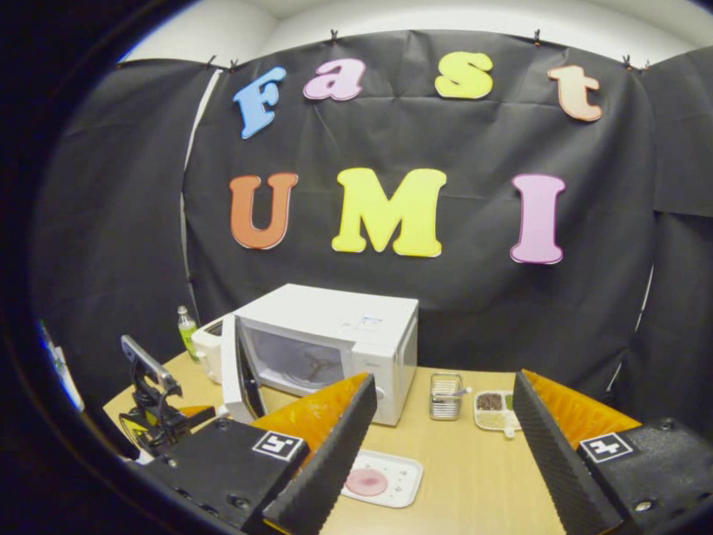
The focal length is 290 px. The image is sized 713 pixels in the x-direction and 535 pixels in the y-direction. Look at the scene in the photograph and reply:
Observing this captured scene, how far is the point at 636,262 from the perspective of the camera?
22.01 inches

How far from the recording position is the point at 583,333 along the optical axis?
69.0 cm

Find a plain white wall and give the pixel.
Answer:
[444, 16]

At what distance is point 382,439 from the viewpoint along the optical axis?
499 millimetres

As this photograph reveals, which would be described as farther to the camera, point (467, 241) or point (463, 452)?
point (467, 241)

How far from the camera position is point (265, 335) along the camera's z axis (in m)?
0.66

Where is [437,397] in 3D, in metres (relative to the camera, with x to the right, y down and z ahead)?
(0.178, 0.363, 0.592)

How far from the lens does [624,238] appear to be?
22.48 inches

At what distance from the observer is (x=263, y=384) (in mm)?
702

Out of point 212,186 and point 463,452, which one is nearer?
point 463,452

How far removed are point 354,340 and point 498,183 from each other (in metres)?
0.66

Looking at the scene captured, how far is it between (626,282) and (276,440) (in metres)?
1.04

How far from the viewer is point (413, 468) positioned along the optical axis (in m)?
0.40

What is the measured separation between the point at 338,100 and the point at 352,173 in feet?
1.05

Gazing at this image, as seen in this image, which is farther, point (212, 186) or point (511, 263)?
point (212, 186)

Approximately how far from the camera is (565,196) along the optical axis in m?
0.64

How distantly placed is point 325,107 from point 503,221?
0.76 meters

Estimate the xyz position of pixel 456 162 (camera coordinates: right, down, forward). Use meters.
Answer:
(0.295, -0.378, 0.776)
